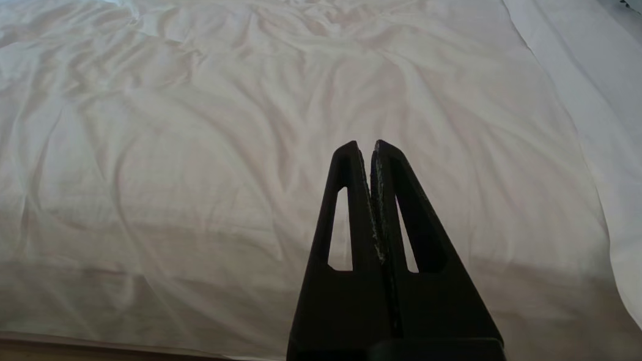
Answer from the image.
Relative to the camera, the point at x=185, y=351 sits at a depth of 50.3 cm.
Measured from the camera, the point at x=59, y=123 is 42.5 cm away.
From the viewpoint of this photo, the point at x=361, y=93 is 45.5 cm away.
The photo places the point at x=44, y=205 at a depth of 38.0 cm.
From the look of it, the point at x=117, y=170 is 38.5 cm from the camera.
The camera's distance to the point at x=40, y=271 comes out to 41.4 cm.
